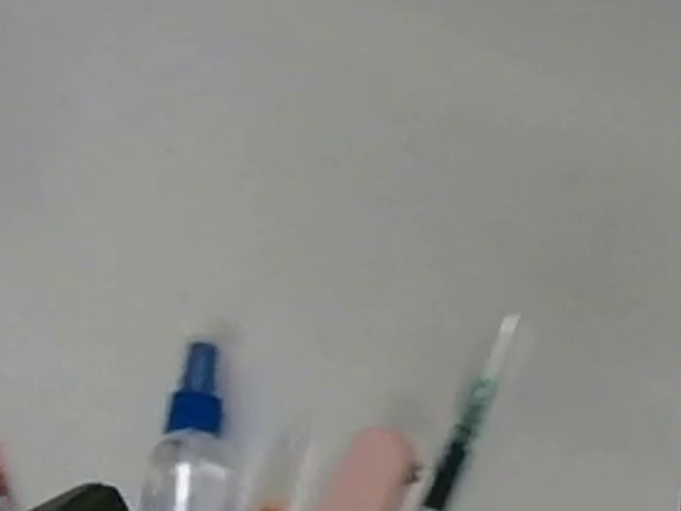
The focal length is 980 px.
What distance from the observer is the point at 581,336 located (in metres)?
0.374

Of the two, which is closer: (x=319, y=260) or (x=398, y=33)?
(x=319, y=260)

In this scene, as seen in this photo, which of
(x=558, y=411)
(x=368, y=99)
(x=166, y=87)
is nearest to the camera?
(x=558, y=411)

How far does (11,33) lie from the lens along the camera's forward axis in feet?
1.777

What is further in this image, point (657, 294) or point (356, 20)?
point (356, 20)

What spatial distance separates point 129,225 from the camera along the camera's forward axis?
46.8cm

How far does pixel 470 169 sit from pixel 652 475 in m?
0.151

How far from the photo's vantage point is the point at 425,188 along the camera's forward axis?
16.63 inches

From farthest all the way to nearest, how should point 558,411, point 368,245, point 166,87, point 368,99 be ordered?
1. point 166,87
2. point 368,99
3. point 368,245
4. point 558,411

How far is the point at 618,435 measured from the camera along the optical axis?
353 mm

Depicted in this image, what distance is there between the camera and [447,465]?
1.207 feet

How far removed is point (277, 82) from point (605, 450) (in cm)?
23.0

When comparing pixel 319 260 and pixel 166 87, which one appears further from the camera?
pixel 166 87

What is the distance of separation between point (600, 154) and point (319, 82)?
0.136m

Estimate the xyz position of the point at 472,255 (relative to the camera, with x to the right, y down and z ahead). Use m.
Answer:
(0.055, 0.000, 0.403)

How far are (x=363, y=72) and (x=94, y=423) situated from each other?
197mm

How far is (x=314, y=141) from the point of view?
451mm

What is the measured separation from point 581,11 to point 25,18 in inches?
11.43

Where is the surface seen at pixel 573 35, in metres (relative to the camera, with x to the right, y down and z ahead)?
(0.101, -0.094, 0.427)

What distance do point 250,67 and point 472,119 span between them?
0.116 metres

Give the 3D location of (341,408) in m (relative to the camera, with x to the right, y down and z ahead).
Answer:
(0.001, 0.063, 0.396)

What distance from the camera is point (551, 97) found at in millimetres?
419

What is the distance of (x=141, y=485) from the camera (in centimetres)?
41.4
